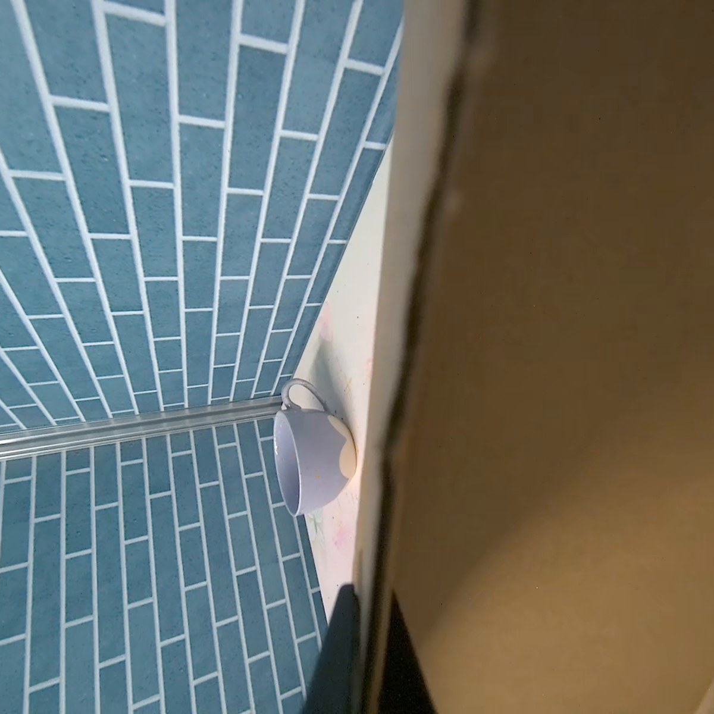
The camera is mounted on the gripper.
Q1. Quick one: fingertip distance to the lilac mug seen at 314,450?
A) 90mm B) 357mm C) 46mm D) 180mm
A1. B

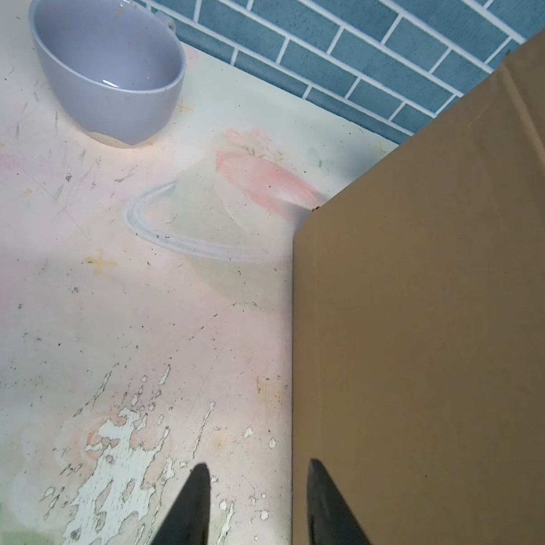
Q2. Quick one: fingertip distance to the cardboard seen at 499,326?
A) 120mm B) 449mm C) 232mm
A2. A

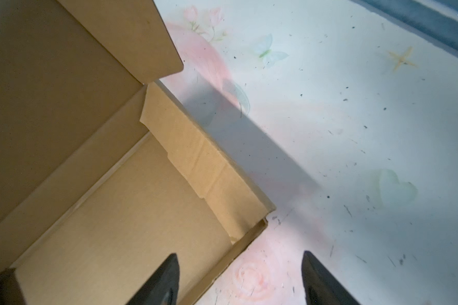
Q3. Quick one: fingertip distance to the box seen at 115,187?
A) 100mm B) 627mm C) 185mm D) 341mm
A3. C

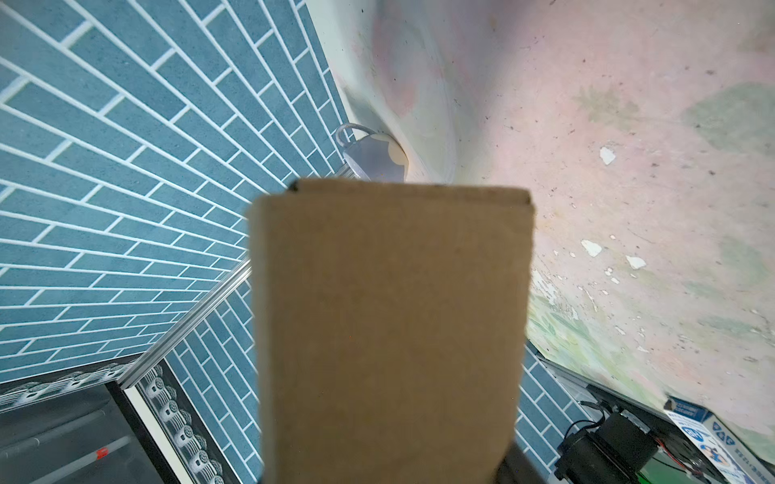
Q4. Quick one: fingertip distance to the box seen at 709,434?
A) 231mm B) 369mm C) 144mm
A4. B

